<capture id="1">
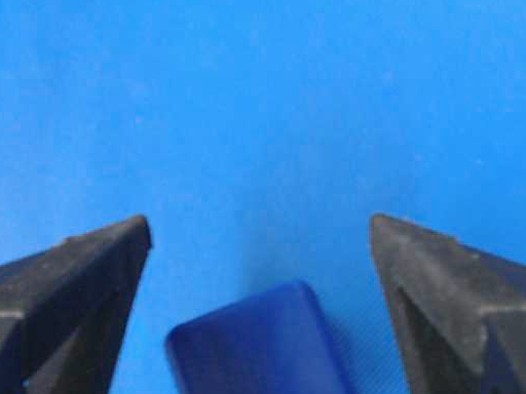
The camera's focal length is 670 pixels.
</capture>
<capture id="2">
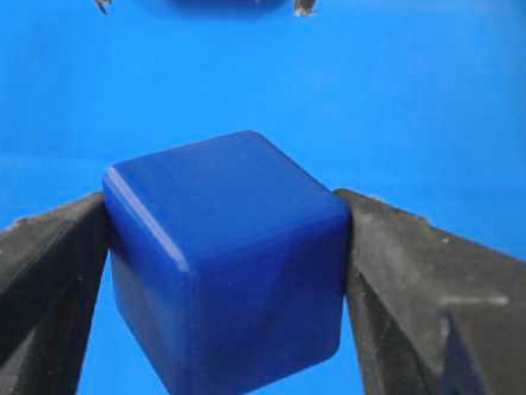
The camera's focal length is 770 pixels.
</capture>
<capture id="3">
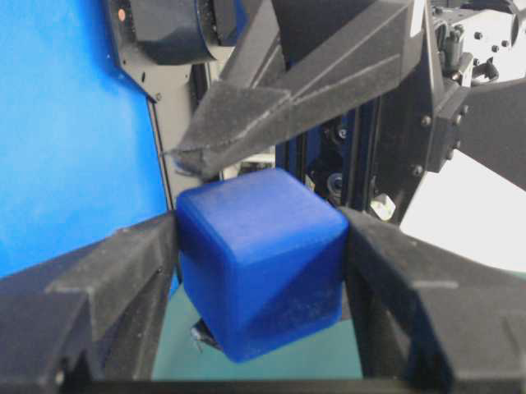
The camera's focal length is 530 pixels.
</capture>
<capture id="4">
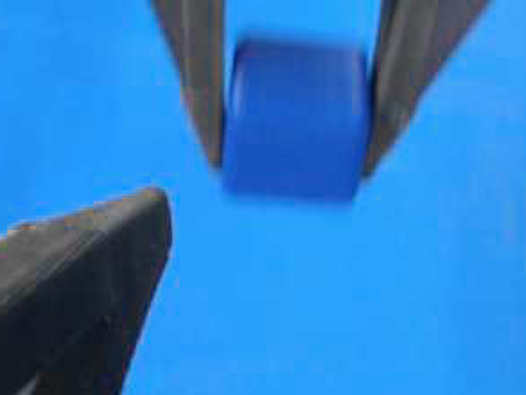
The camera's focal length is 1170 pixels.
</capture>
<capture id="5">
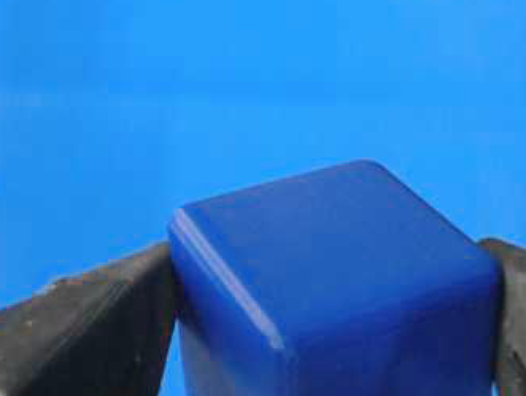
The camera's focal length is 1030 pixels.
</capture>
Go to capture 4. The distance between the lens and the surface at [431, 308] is 18.6 inches.
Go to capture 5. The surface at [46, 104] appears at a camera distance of 20.2 inches.
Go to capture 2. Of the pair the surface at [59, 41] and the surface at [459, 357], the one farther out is the surface at [59, 41].
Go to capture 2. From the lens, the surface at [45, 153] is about 20.9 inches away.
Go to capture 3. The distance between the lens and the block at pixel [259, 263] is 5.0 inches.
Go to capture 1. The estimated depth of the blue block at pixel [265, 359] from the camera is 5.9 inches.
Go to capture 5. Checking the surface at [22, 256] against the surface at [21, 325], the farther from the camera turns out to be the surface at [22, 256].
